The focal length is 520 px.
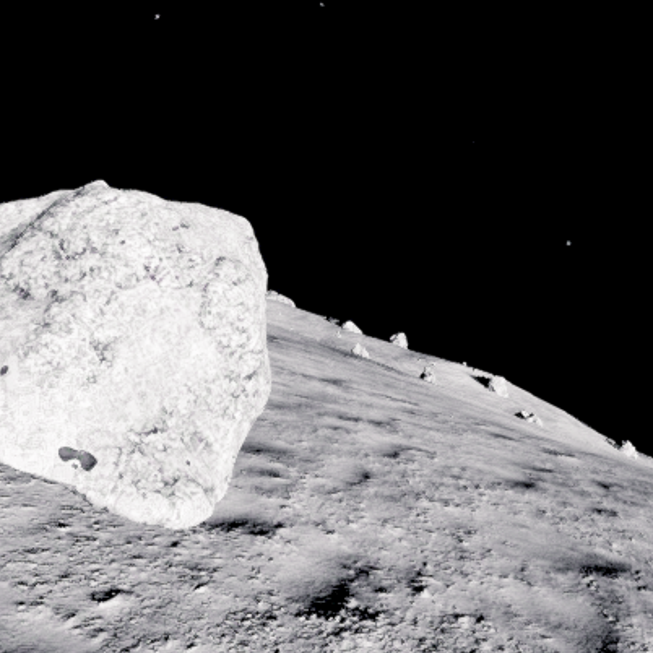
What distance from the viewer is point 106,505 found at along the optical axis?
1015 millimetres

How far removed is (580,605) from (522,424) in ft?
44.2

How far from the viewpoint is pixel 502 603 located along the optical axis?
179 inches

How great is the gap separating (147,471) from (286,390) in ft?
31.7

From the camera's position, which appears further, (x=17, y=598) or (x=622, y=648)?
(x=622, y=648)

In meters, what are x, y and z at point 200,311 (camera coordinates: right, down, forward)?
(-0.30, -0.04, 1.27)

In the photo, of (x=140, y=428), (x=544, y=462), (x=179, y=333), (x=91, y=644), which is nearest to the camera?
(x=140, y=428)

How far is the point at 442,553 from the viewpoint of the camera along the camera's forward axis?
204 inches

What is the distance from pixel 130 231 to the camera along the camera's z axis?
1208 mm

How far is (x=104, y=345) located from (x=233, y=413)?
0.35 metres

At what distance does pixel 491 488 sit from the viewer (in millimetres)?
7696

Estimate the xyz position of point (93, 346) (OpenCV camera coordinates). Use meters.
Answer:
(-0.46, 0.04, 1.09)

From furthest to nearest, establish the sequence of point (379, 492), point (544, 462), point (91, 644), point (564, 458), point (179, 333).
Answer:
point (564, 458) → point (544, 462) → point (379, 492) → point (91, 644) → point (179, 333)

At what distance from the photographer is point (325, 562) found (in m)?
4.45

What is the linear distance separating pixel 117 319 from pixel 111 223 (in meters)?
0.24

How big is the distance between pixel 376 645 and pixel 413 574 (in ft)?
3.70

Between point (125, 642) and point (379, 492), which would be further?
point (379, 492)

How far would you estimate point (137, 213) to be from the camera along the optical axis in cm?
125

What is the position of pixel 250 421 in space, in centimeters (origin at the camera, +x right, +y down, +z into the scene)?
(-19, 24, 142)

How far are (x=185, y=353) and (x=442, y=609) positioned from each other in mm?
3863

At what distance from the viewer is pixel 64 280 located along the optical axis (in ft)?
3.74

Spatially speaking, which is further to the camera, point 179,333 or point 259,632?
point 259,632

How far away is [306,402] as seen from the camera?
10113mm
